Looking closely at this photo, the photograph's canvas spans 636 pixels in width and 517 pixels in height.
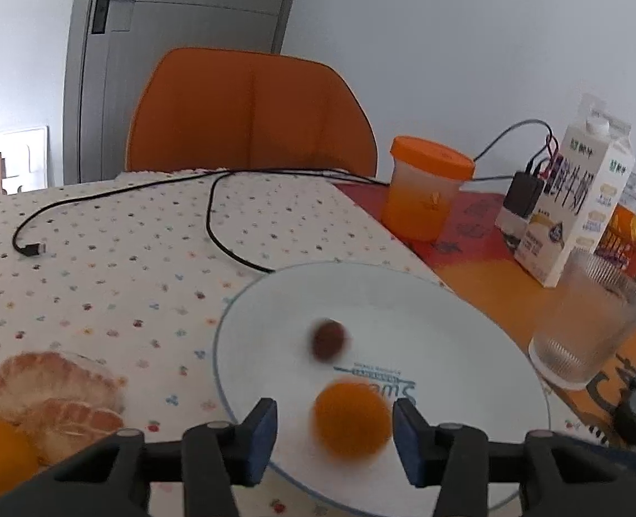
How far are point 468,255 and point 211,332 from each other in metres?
0.340

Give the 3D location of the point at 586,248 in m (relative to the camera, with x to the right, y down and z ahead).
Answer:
(0.332, -0.022, 0.439)

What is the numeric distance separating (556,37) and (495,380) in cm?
79.6

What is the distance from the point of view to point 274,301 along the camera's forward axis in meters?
0.265

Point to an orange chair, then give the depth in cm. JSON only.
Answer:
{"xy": [252, 110], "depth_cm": 74.3}

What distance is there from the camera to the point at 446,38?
92.7 cm

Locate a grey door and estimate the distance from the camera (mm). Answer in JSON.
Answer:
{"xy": [198, 2], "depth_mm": 1352}

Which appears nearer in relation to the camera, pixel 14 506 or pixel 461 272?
pixel 14 506

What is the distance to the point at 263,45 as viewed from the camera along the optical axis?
1598mm

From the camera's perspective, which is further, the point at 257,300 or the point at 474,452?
the point at 257,300

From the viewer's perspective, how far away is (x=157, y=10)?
1.293 m

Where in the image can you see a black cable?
(119,190)

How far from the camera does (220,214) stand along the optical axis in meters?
0.422

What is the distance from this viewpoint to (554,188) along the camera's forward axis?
445 mm

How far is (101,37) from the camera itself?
1231mm

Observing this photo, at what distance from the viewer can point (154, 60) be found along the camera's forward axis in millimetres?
1397

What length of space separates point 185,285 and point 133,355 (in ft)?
0.274

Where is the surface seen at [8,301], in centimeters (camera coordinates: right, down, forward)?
(-23.5, 2.4, 24.8)

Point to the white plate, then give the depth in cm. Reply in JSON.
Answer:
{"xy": [480, 349], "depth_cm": 27.5}

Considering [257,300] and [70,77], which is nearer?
[257,300]

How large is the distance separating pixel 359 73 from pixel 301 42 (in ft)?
1.408
